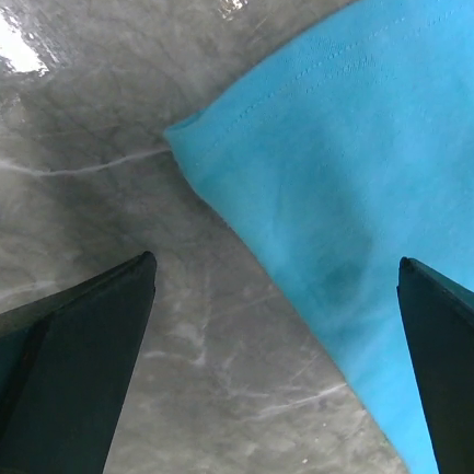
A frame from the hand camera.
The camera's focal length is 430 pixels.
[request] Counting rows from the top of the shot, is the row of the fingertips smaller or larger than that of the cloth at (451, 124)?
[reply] The row number is larger for the fingertips.
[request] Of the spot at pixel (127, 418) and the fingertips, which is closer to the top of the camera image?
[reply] The fingertips are nearer the top of the camera image than the spot at pixel (127, 418).
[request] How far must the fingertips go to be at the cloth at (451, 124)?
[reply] About 8.6 cm from the cloth at (451, 124).
